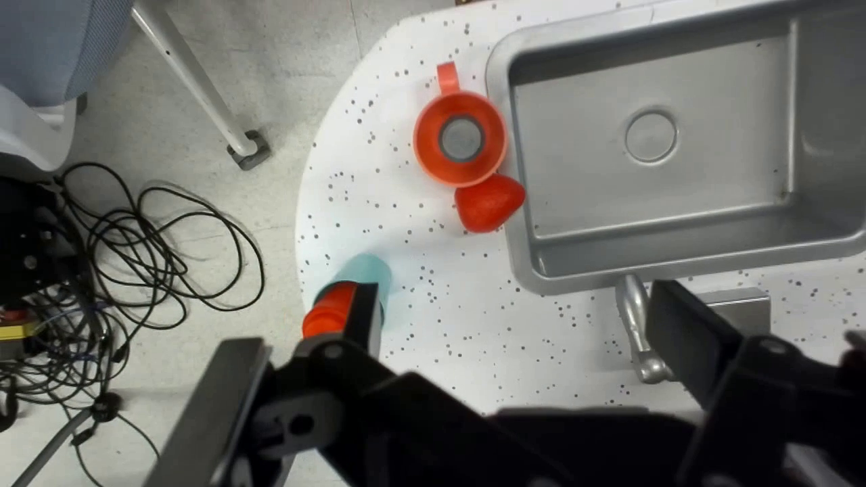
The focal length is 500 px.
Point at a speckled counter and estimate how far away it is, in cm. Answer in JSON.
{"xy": [446, 284], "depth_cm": 38.2}
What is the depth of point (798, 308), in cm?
36.8
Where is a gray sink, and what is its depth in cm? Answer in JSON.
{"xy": [718, 163], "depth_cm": 39.5}
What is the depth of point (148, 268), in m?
1.048
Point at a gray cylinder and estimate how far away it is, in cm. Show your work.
Position in the image: (462, 139)
Edges: (461, 116), (461, 161)
Size in the image = 161 − 116 = 45 px
Actual size ≈ 2.6 cm
Depth = focal length × actual size / size in the image = 500 × 2.6 / 45 = 28.9 cm
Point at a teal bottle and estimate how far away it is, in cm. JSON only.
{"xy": [370, 272], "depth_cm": 36.4}
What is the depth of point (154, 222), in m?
1.019
